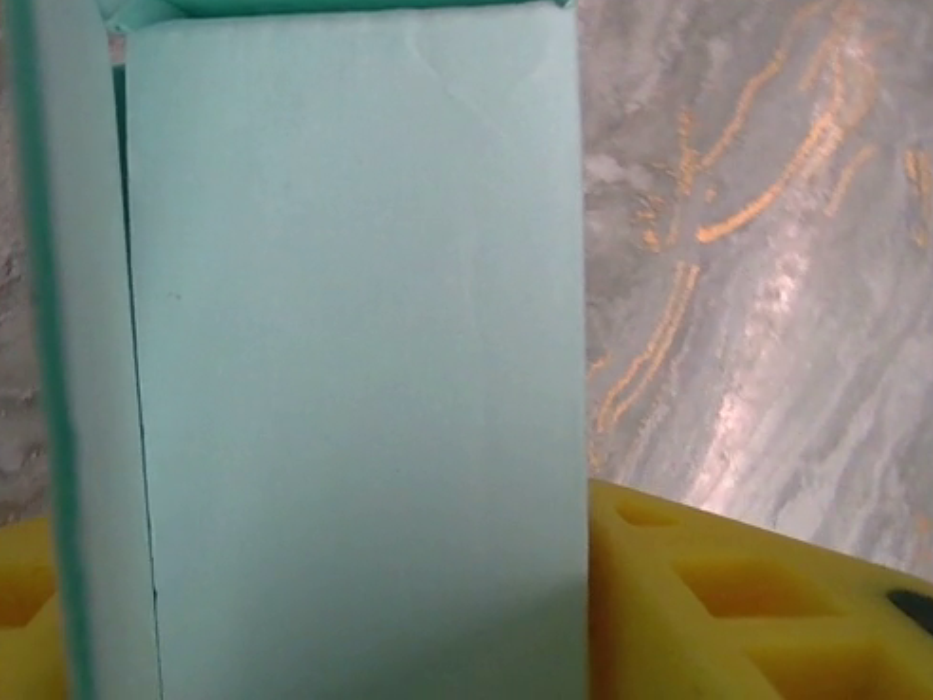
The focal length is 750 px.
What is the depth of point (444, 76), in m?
0.064
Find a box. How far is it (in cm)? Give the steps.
Pixel: (351, 321)
Opposite edges: (28, 251), (582, 238)
Size in the image = √((582 − 28)² + (251 − 238)²) = 554 px
Physical size ≈ 4.5 cm
Depth = focal length × physical size / size in the image = 750 × 4.5 / 554 = 6.1 cm
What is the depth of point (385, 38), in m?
0.064
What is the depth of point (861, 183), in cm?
16.6
